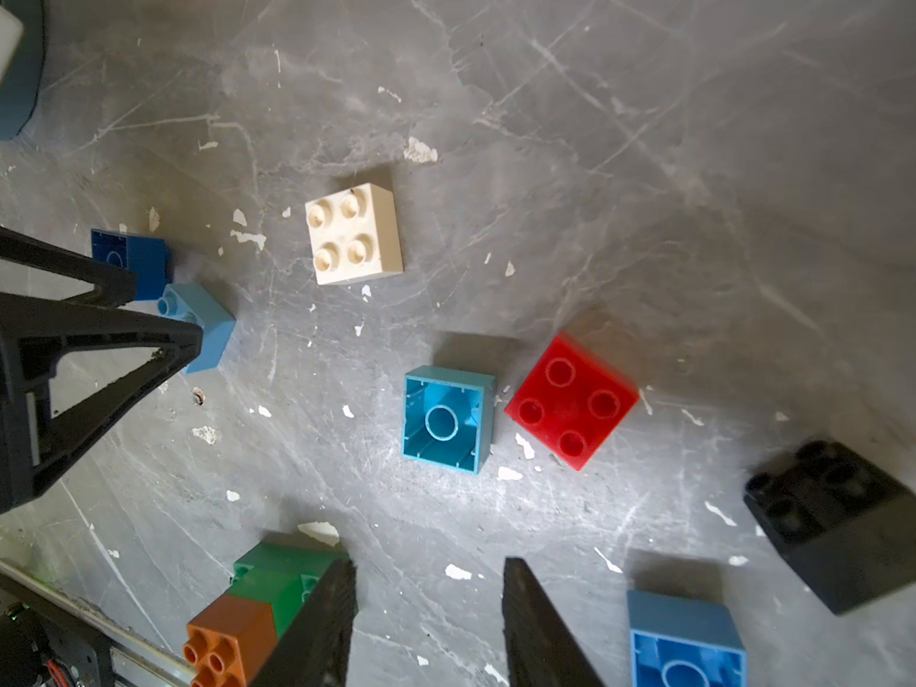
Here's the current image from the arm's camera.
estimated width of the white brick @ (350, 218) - 36 mm
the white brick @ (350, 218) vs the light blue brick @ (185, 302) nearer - the white brick
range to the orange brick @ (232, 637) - 165 mm
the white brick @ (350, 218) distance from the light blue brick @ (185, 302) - 107 mm
